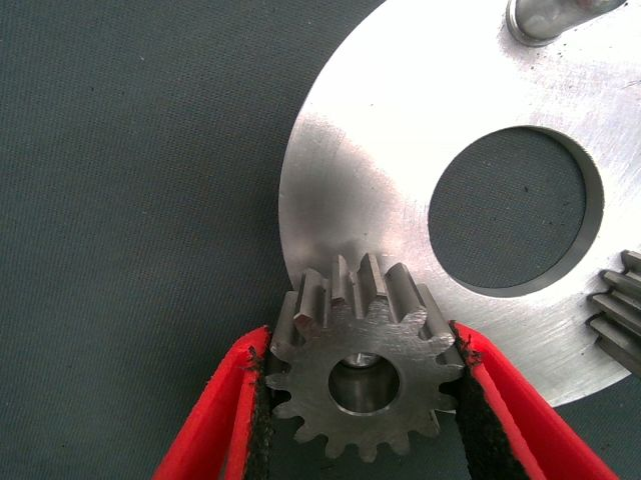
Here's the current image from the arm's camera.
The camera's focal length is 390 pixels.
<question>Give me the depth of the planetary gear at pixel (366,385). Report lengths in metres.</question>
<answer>~0.086 metres</answer>
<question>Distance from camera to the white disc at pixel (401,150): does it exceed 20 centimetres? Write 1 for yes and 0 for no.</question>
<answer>0</answer>
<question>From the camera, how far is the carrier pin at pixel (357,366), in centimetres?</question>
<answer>~8.9 centimetres</answer>
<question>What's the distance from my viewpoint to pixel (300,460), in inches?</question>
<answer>~5.4 inches</answer>
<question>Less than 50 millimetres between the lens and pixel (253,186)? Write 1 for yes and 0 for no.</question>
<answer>0</answer>
